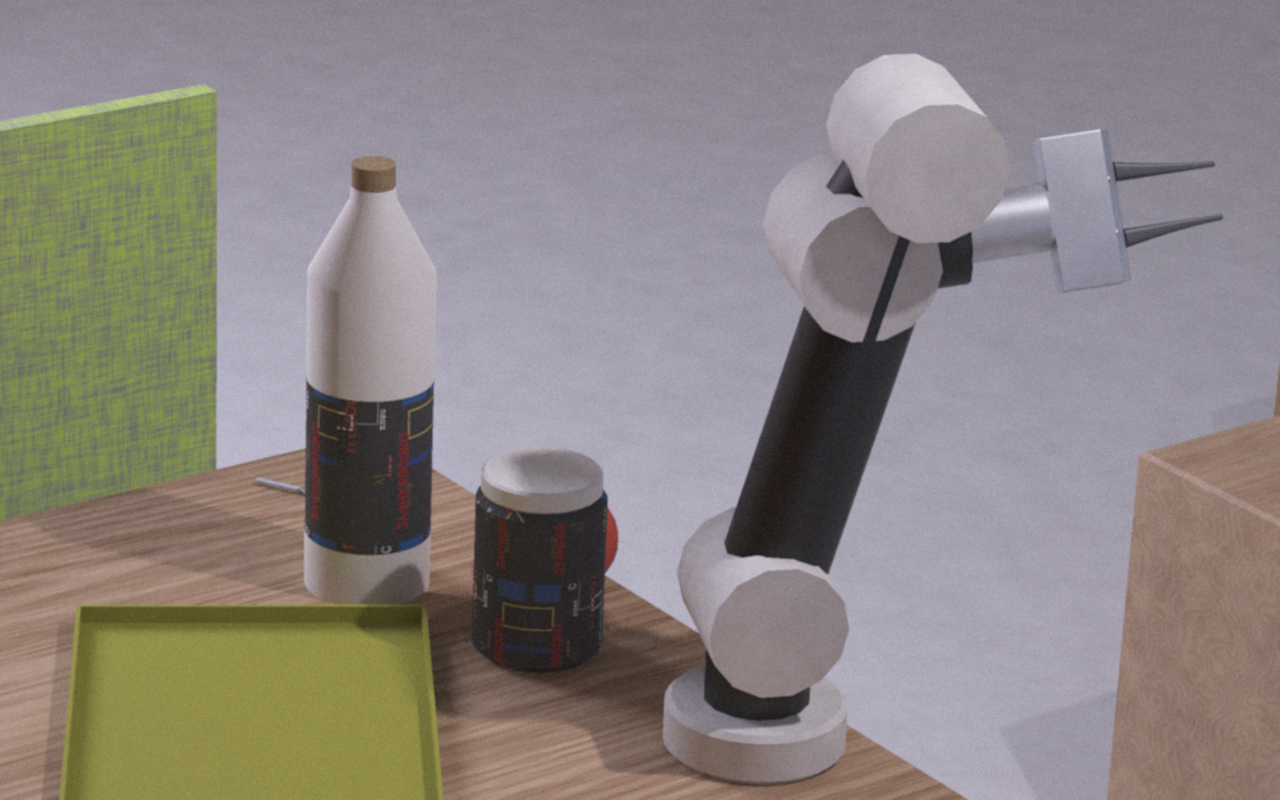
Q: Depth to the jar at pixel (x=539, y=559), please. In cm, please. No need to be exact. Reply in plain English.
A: Somewhere near 281 cm.
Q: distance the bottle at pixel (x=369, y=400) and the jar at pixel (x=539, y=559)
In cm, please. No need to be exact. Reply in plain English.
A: They're about 17 cm apart.
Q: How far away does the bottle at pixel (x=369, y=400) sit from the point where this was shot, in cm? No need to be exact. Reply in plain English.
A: It's 287 cm away.
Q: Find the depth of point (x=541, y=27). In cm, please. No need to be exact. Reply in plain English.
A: Roughly 641 cm from the viewpoint.
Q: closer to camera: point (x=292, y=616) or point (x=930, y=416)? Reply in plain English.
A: Point (x=292, y=616) sits closer.
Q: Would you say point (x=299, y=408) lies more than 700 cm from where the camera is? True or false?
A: false
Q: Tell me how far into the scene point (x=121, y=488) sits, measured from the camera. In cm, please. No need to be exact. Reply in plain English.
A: Somewhere near 340 cm.
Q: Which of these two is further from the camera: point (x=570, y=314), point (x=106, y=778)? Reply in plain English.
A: I'd go with point (x=570, y=314).
